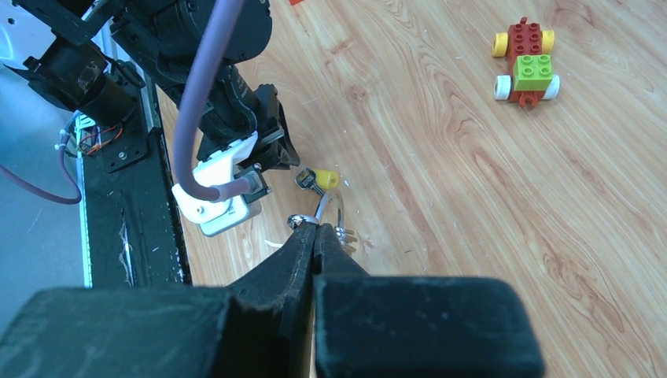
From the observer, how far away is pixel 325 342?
3.1cm

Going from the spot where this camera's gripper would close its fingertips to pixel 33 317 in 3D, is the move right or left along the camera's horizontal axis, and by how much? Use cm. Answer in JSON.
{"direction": "left", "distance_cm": 2.3}

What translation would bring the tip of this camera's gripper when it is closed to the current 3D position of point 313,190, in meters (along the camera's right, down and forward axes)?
(-0.014, -0.014, 0.252)

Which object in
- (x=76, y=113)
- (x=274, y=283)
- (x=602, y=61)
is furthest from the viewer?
(x=76, y=113)

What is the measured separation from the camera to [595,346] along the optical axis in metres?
0.29

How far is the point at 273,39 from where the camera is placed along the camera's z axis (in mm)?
513

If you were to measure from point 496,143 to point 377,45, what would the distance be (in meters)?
0.21

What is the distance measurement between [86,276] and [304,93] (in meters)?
0.36

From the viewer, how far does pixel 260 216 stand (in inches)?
16.00

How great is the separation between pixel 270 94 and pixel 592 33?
0.40 metres

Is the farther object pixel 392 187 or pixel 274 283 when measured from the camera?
pixel 392 187

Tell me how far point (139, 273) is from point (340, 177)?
273 mm

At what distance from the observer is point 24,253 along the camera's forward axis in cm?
45.6

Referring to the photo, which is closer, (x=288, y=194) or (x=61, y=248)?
(x=288, y=194)

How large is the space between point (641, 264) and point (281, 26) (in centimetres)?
52.7

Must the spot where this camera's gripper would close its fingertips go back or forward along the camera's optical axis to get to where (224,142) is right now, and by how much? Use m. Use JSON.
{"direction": "forward", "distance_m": 0.126}

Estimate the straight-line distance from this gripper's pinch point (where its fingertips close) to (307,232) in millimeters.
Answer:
21

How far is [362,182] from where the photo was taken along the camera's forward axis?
393mm

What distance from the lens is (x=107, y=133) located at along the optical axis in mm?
500

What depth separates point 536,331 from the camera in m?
0.30

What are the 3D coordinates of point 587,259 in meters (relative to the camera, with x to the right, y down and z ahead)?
(0.244, 0.068, 0.316)

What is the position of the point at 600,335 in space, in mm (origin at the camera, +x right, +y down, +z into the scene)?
(237, 130, 292)

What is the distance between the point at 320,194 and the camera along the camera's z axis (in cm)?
39.4

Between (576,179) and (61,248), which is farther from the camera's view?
(61,248)

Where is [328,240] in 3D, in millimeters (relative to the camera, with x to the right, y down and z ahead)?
(-1, 19, 119)

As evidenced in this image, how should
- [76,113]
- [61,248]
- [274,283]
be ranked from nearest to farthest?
1. [274,283]
2. [61,248]
3. [76,113]

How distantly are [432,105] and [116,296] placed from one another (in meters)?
0.42
